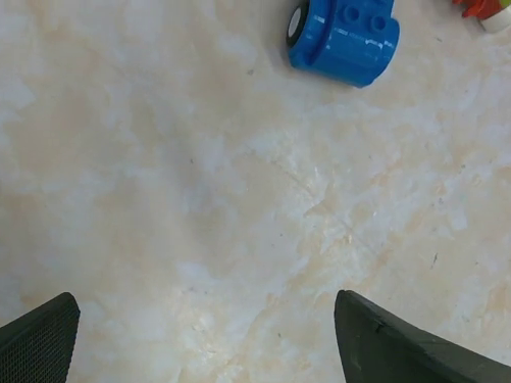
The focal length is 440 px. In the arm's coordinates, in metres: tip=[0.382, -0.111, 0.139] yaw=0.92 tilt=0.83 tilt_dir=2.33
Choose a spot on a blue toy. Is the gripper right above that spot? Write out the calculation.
Blue toy: at (344, 31)
Where the gripper would land: (172, 266)
Error right in the image ≈ 0.088 m
Error up in the image ≈ 0.129 m
Image right, in the arm's axes = (cos(yaw), sin(yaw)) = (cos(0.92), sin(0.92)) = (0.606, 0.796)
Image up, in the arm's axes = (-sin(yaw), cos(yaw)) = (-0.796, 0.606)
Move = error right × image right + error up × image up = 0.088 × (0.606, 0.796) + 0.129 × (-0.796, 0.606) = (-0.049, 0.148) m
Target = tip + move = (0.382, -0.111) + (-0.049, 0.148) = (0.333, 0.037) m
Distance to move = √((-0.049)² + 0.148²) = 0.156 m
Lined up (within 0.02 m)? 0.156 ≥ 0.02, so no
